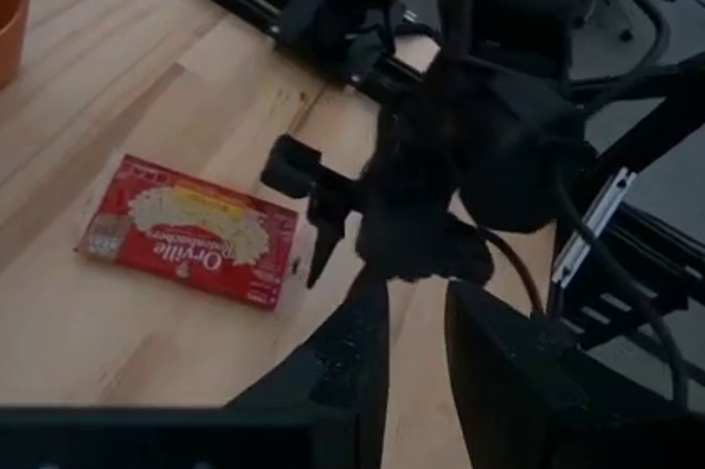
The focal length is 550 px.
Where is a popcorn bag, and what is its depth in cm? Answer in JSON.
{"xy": [172, 224], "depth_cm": 46.3}
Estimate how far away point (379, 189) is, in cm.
36.2
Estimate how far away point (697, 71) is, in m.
0.522
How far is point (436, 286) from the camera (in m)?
0.561
